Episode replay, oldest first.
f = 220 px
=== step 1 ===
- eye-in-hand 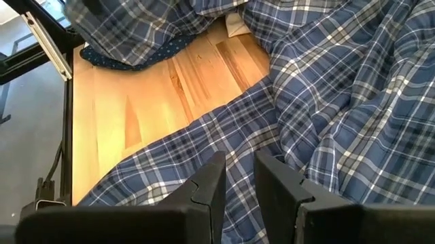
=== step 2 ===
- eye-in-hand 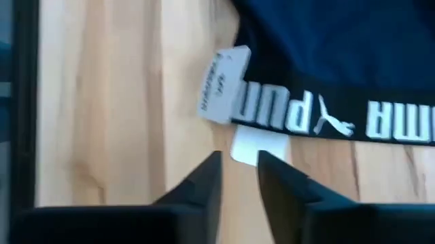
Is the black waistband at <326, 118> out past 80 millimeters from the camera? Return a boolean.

true

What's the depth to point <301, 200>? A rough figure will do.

approximately 60 millimeters

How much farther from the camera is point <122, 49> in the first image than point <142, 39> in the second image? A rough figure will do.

262 millimeters

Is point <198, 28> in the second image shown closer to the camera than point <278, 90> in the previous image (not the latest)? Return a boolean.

true

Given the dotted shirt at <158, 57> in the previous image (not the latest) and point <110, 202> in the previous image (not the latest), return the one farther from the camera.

the dotted shirt at <158, 57> in the previous image (not the latest)

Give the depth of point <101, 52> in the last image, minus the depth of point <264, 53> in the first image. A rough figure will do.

-218 millimeters

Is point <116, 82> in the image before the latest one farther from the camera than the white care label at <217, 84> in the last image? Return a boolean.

true

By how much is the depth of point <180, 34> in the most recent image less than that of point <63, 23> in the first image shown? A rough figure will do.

370 millimeters

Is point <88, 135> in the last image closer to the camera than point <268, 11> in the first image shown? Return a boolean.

true

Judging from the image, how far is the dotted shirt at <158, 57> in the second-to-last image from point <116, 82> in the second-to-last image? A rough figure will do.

approximately 103 millimeters

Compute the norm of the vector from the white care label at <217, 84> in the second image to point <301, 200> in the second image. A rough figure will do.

approximately 110 millimeters

